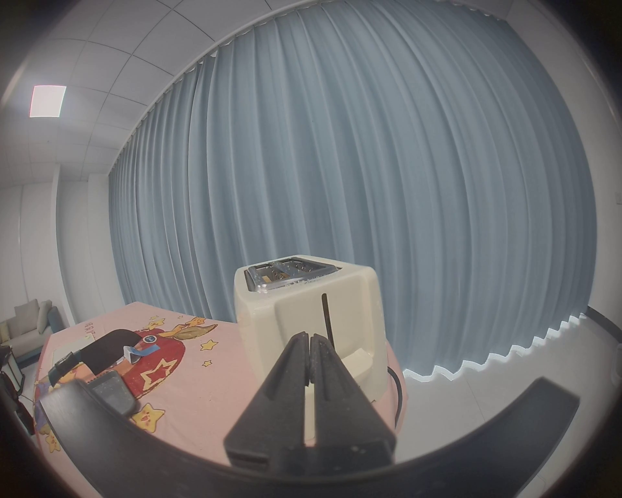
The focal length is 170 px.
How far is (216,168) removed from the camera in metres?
0.939

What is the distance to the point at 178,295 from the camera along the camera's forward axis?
1.266 metres

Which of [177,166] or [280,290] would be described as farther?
[177,166]

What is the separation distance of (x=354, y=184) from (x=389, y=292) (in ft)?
1.828

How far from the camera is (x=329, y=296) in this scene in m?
0.120

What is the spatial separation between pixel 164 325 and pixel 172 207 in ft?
3.610

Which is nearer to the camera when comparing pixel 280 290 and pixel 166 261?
pixel 280 290

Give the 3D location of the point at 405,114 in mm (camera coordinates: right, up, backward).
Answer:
(455, 650, -614)

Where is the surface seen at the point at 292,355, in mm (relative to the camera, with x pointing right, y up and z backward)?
(-9, -49, -69)

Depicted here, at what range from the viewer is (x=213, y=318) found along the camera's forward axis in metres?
1.062

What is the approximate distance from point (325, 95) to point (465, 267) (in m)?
1.109

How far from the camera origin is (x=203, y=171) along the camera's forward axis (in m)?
0.982

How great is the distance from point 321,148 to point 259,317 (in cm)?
88.6

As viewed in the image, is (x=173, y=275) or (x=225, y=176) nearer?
(x=225, y=176)

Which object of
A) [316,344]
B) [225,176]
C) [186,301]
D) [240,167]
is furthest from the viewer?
[186,301]

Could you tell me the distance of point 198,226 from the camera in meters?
1.002

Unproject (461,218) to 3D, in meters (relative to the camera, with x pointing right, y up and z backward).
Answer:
(0.703, 0.143, -0.619)

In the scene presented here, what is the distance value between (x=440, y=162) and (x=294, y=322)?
0.919 m

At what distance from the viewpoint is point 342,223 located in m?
0.764

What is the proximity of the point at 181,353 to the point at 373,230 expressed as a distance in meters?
0.831

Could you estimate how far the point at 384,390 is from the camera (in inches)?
5.87

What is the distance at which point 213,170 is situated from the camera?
0.934m

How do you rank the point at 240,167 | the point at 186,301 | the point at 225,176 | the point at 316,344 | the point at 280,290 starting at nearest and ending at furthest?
1. the point at 316,344
2. the point at 280,290
3. the point at 240,167
4. the point at 225,176
5. the point at 186,301
